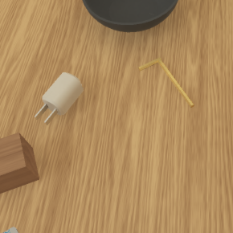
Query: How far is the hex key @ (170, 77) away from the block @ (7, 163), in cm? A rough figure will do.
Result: 18 centimeters
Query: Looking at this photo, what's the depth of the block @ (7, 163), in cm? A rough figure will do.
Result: 31 centimeters
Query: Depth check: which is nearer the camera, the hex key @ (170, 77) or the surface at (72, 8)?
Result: the hex key @ (170, 77)
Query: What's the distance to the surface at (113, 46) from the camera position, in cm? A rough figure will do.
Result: 40 centimeters
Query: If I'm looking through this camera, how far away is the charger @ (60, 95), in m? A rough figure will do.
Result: 0.34 meters
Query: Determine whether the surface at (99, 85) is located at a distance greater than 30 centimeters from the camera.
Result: yes
